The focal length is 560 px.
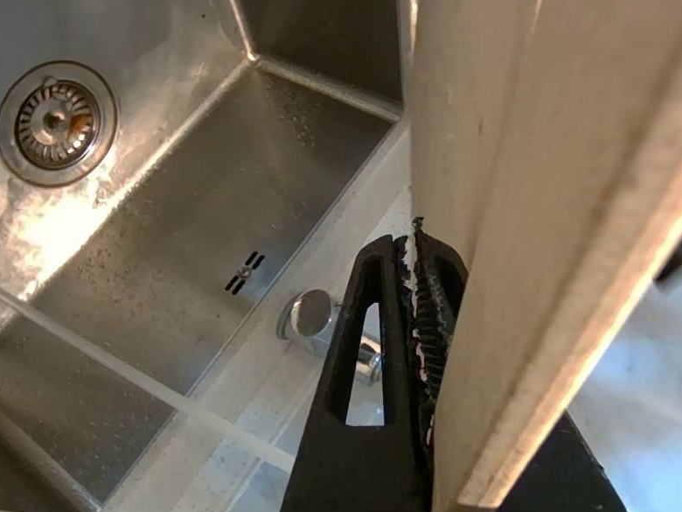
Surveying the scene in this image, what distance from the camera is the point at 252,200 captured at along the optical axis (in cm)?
59.9

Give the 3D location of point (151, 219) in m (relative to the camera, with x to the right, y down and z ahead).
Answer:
(-0.198, -0.038, 0.597)

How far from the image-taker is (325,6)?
0.57m

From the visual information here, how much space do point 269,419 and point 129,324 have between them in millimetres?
164

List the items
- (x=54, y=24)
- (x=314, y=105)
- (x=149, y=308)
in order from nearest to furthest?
(x=54, y=24) → (x=149, y=308) → (x=314, y=105)

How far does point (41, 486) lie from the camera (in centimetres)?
45.5

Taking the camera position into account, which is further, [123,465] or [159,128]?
[159,128]

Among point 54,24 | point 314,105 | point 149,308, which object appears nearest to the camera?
point 54,24

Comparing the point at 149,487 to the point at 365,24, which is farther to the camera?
the point at 365,24

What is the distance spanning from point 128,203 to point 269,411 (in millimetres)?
264

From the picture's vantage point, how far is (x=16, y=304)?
0.55 m

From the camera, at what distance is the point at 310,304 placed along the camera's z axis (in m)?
0.55

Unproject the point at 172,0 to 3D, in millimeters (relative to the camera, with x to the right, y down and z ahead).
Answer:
(-164, -249, 560)

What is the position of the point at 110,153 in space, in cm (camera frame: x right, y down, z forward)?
(-23.2, -10.3, 57.6)

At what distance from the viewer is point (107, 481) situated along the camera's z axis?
48.1 centimetres

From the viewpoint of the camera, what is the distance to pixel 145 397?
20.22 inches

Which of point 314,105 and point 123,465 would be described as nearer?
point 123,465

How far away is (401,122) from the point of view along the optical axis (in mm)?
627

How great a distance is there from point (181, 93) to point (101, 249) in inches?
7.38

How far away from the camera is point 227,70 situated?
0.66 metres

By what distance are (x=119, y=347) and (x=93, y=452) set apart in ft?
0.32

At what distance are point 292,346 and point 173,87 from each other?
0.988 ft

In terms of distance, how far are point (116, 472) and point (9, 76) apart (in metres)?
0.34
